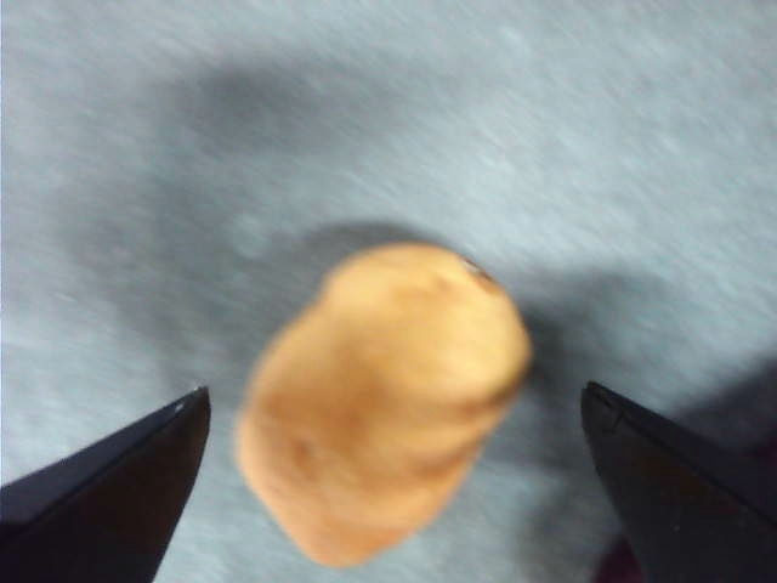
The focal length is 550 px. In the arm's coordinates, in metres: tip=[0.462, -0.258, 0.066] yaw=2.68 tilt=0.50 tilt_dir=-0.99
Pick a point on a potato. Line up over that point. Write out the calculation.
Potato: pixel (381, 400)
Going straight down, the gripper lands at: (397, 403)
Error right in the image ≈ -0.003 m
Error up in the image ≈ 0.001 m
Image right, in the arm's axes = (cos(yaw), sin(yaw)) = (cos(2.68), sin(2.68)) = (-0.895, 0.445)
Image up, in the arm's axes = (-sin(yaw), cos(yaw)) = (-0.445, -0.895)
Move = error right × image right + error up × image up = -0.003 × (-0.895, 0.445) + 0.001 × (-0.445, -0.895) = (0.002, -0.002) m
New position = tip + move = (0.462, -0.258) + (0.002, -0.002) = (0.464, -0.260) m
Length of the move = √(0.002² + (-0.002)²) = 0.003 m
Already lined up (within 0.02 m)? 0.003 < 0.02, so yes
